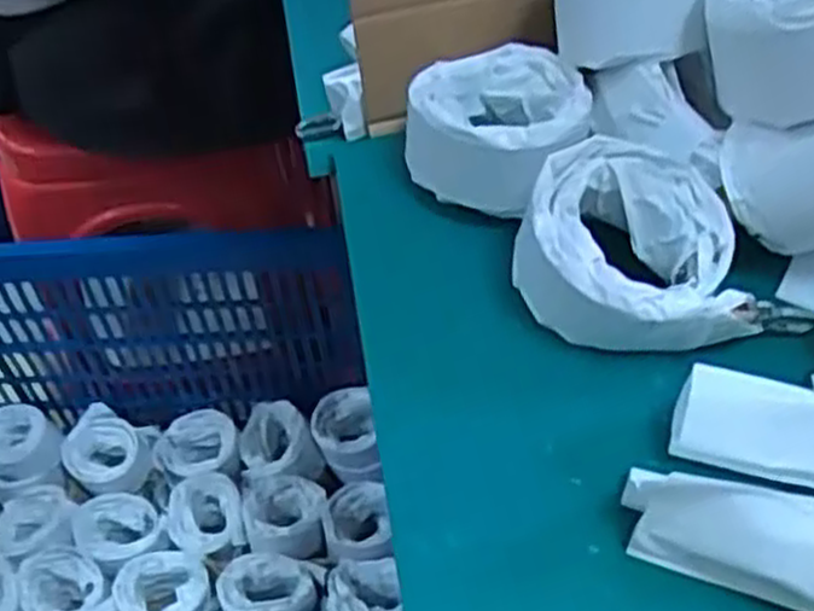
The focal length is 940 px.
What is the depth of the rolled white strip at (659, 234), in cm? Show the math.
Edges: (514, 242), (734, 242)
Physical size ≈ 10.4 cm
Apparent size = 734 - 514 = 220 px
Distance from the camera = focal length * physical size / apparent size = 940 * 10.4 / 220 = 44.4 cm
